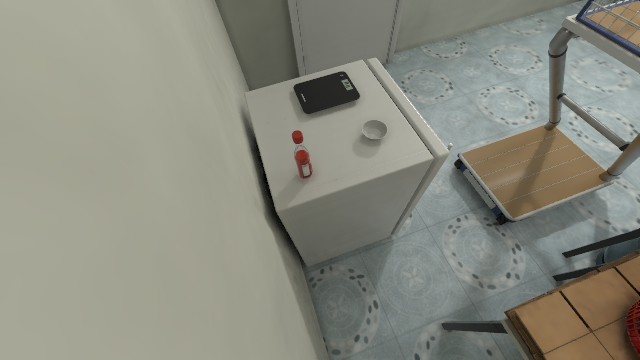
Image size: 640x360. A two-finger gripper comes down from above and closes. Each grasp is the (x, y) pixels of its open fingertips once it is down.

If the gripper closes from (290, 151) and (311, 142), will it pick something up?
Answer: Yes

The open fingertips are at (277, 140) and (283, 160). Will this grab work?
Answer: No

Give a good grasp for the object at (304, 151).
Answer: [[287, 150], [310, 136]]

